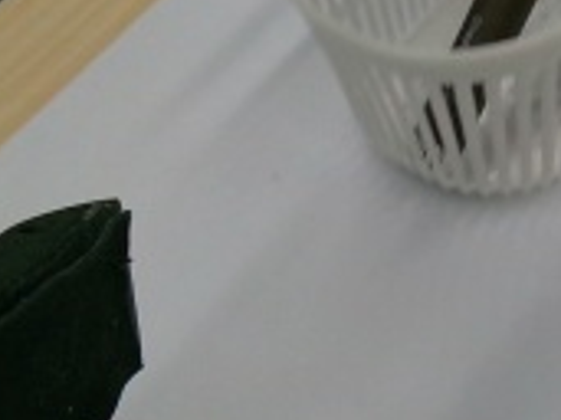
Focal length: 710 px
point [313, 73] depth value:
12 inches.
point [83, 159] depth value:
12 inches.
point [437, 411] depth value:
9 inches.
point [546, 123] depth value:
7 inches.
